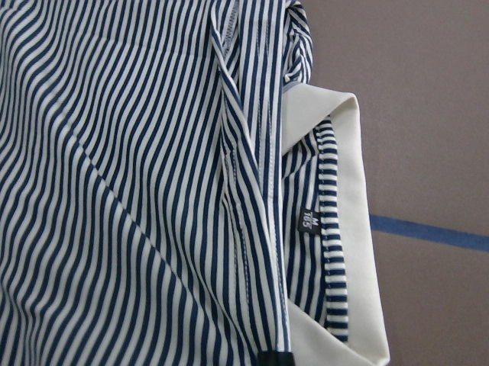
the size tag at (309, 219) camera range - 20.2 centimeters
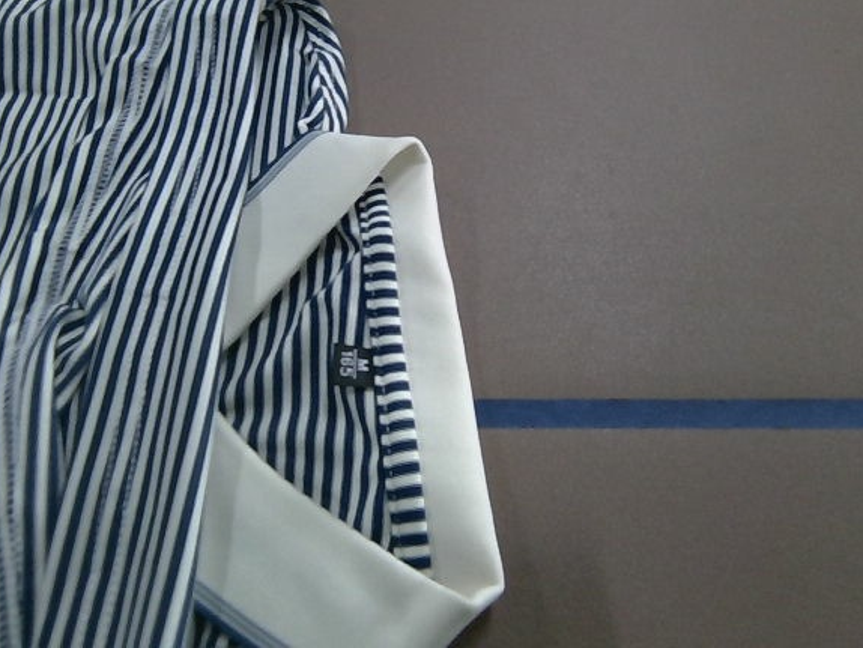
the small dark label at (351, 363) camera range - 22.2 centimeters
